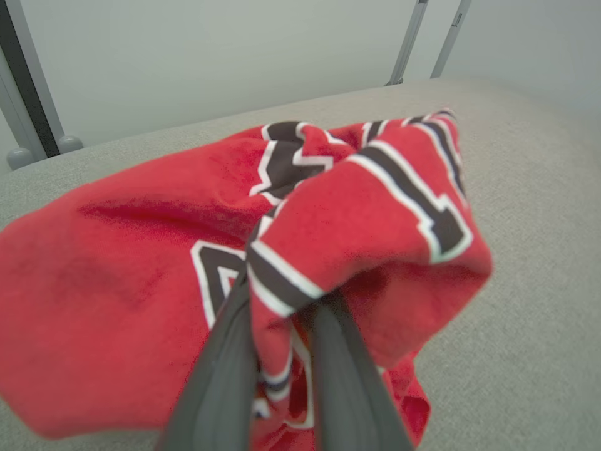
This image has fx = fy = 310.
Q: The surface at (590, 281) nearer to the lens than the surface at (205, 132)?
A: Yep.
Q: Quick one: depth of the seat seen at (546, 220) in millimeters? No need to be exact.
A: Looks like 331 millimetres.
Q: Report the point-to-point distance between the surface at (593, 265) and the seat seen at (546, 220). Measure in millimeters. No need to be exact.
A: About 59 millimetres.
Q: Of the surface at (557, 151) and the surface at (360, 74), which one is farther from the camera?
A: I'd go with the surface at (360, 74).
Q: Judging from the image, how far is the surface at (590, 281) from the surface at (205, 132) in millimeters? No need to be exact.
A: roughly 435 millimetres
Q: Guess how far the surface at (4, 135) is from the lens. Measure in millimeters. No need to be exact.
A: Estimated at 465 millimetres.
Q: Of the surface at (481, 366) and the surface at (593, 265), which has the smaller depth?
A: It looks like the surface at (481, 366) is nearer.
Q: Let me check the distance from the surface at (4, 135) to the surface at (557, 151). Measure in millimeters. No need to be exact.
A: Just about 886 millimetres.
